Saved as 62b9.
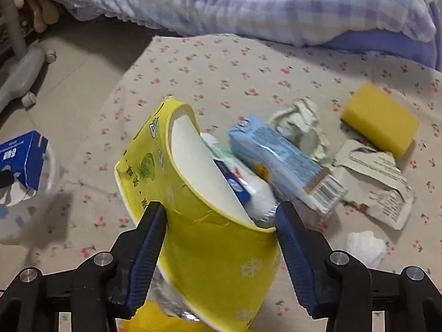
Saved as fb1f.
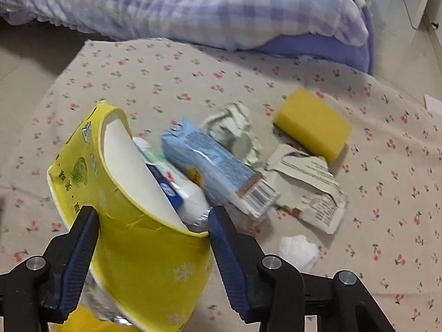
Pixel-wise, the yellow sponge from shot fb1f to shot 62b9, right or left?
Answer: right
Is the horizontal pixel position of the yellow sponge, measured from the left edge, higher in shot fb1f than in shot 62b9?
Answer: no
